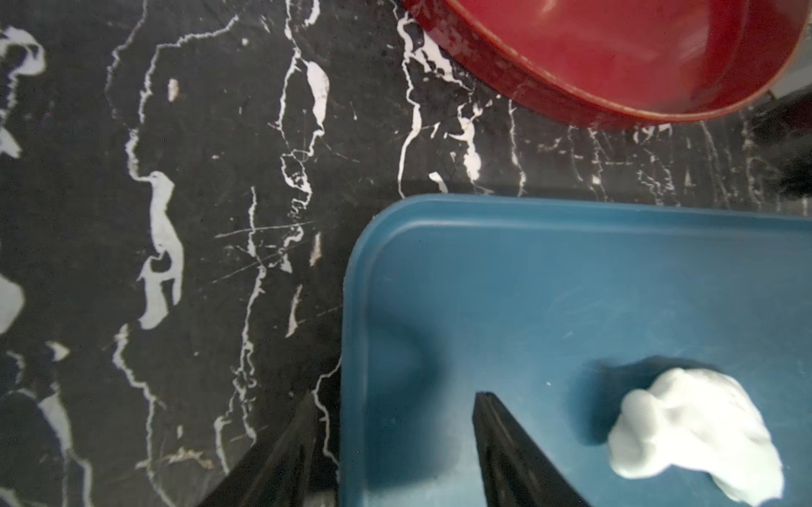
Pick whichever of the blue tray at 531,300 and the dough at 692,423 is closer to the fingertips. Reply in plain English.
The jaws are nearer to one of the blue tray and the dough at 692,423, namely the blue tray.

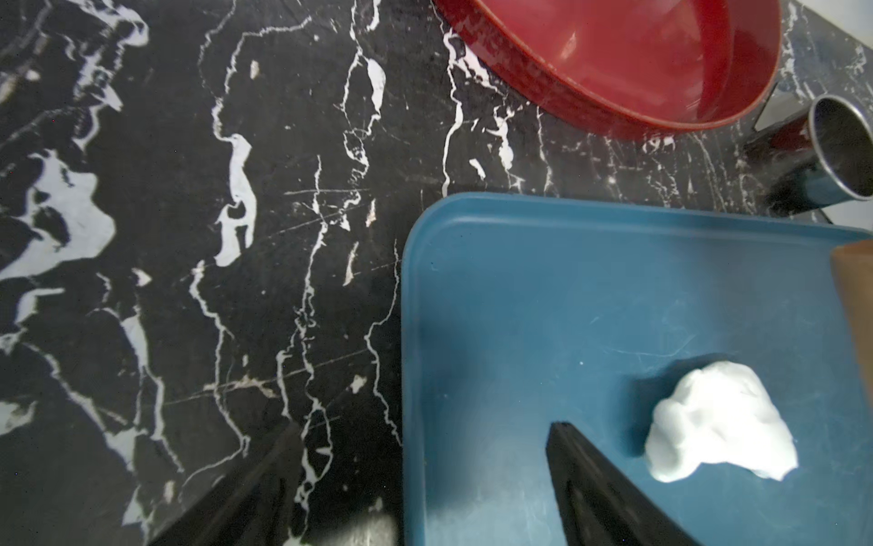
Pick whichever of the blue tray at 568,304 and the red plate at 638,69 is closer to the fingertips. Reply in plain English.
The jaws are nearer to one of the blue tray and the red plate, namely the blue tray.

